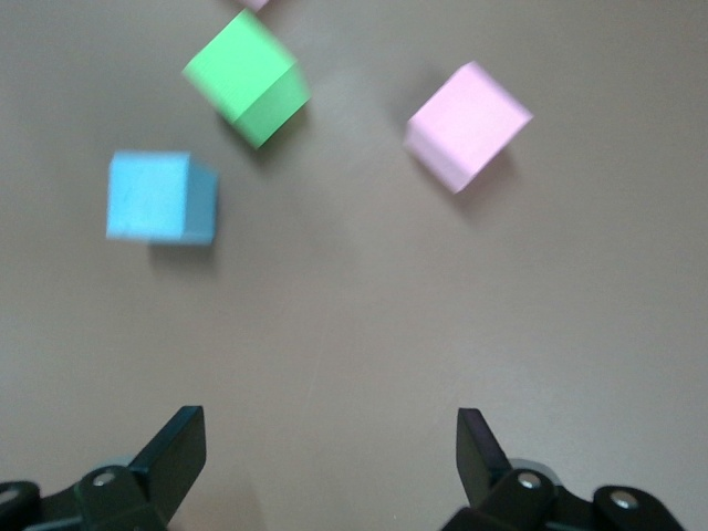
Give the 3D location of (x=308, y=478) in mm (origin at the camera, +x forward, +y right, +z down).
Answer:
(370, -43, 181)

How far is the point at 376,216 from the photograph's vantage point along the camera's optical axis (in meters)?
0.372

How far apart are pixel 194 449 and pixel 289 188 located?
26.9 centimetres

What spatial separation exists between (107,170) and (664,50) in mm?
498

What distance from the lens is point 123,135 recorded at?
0.389 m

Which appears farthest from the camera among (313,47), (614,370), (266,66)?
(313,47)

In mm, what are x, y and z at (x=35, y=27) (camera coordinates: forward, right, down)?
(398, -300, -227)

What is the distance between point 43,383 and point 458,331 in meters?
0.376

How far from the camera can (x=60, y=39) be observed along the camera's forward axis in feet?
1.300

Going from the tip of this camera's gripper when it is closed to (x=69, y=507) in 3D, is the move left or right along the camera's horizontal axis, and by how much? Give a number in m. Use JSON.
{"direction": "left", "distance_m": 0.058}

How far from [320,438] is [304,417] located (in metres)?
0.022

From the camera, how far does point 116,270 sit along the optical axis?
386mm

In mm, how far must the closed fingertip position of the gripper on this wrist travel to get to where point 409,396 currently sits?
214

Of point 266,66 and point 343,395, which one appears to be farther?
point 343,395

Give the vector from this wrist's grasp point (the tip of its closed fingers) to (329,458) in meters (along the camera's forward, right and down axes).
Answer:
(0.205, -0.014, 0.101)

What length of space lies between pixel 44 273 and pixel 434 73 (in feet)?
1.297

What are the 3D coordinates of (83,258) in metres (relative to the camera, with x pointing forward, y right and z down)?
(0.388, -0.250, -0.011)

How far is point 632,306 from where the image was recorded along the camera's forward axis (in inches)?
14.01

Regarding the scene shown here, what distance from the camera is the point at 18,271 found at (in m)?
0.392

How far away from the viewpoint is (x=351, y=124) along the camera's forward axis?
376 millimetres

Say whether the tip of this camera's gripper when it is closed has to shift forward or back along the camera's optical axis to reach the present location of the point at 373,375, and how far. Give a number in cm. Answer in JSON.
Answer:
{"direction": "forward", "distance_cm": 20.4}

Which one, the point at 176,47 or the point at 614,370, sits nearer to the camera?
the point at 614,370

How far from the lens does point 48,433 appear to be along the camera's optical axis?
386mm

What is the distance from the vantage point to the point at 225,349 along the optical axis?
0.377m

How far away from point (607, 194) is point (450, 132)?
156mm

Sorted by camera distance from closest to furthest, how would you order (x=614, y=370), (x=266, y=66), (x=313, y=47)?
(x=266, y=66)
(x=614, y=370)
(x=313, y=47)
